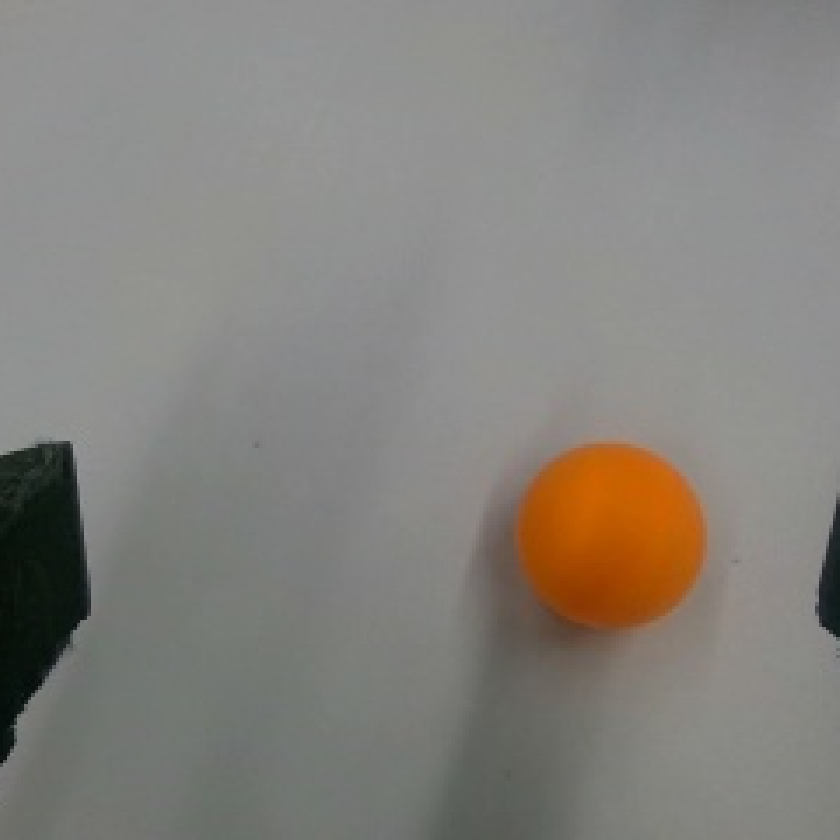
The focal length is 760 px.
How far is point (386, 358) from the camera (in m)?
0.22
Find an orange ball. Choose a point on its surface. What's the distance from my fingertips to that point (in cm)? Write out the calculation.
Where the fingertips would meet: at (449, 470), depth ~ 11.4 cm
Orange ball: at (610, 512), depth ~ 15.6 cm
Forward = object depth - fingertip depth = 15.6 - 11.4 = 4.2 cm
Right of the fingertips ~ 3.7 cm
Down from the fingertips ~ 1.1 cm
Total distance = sqrt(forward**2 + right**2 + down**2) = sqrt(4.2**2 + 3.7**2 + 1.1**2) = 5.7 cm
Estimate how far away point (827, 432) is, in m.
0.19
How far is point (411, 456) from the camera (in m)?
0.21
